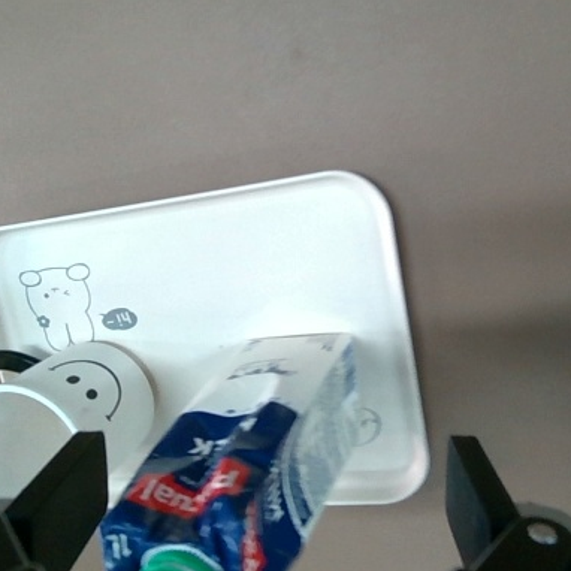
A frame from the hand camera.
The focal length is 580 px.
How far away along the pointing direction is the white tray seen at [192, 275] from the gripper fingertips, in millimetres? Answer in JSON.

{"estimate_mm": 229}

To get the tool pointing straight at the white tray, which way do I go and by how much, in millimetres? Answer in JSON. Count right and up as positive.

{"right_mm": -74, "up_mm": 9}

How far ahead along the tool axis is the cup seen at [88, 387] from the TCP, in millimetres? Answer in JSON.

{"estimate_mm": 192}

right shift needed to reach the cup? Answer in JSON.

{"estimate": false}

